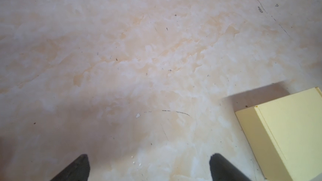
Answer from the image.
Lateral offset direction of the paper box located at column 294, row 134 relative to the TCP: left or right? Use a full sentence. Aligning the TCP with the paper box located at column 294, row 134 requires a shift to the right.
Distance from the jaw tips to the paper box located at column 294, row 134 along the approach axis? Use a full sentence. Only counting the approach direction, the paper box located at column 294, row 134 is forward of the fingertip plane by 0.073 meters.
